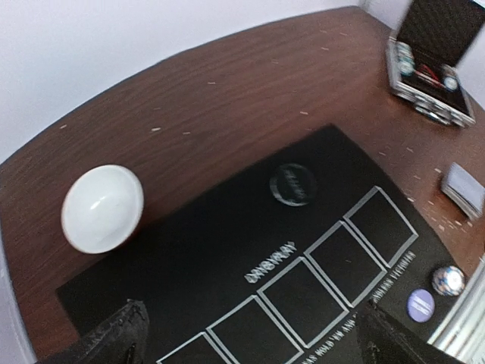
Measured at the fingertips, my distance to the bowl seen at 103,202 is 306 mm.
The vertical component of the purple chip seen at 420,302's offset from the gripper axis, in the wrist image, is 177 mm down.
The forward offset of the purple chip seen at 420,302 from the gripper's fingertips along the tool axis is 128 mm.
